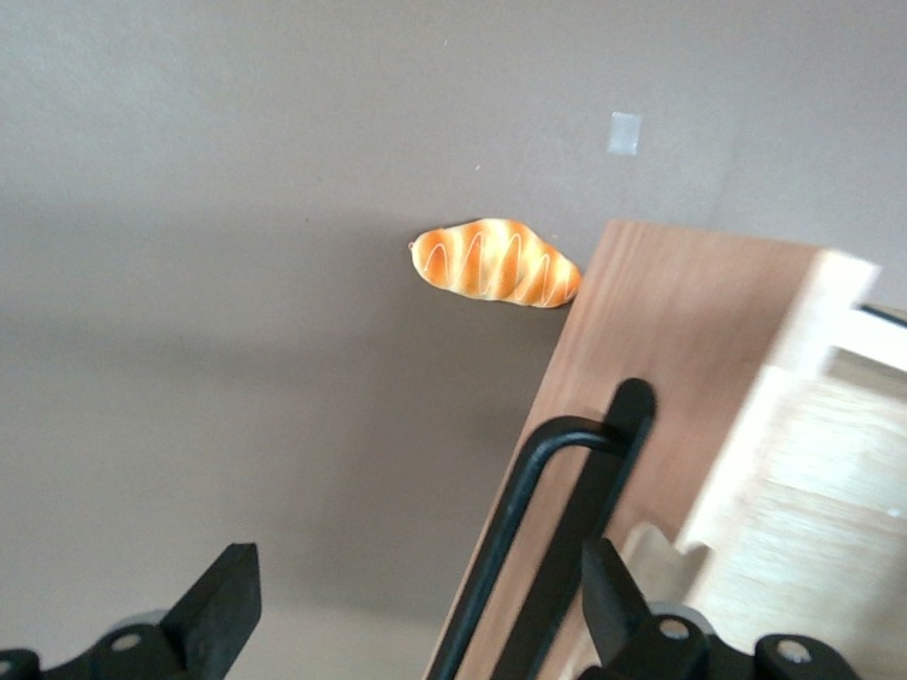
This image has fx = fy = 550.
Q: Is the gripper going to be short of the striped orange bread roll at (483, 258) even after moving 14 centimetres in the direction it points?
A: Yes
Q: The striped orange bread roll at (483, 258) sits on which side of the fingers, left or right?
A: Right.
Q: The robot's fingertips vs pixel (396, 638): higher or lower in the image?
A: Higher.
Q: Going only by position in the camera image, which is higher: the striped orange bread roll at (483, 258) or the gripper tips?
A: The striped orange bread roll at (483, 258).
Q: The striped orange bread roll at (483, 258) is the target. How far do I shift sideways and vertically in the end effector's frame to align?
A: 3.3 centimetres to the right / 7.7 centimetres up.
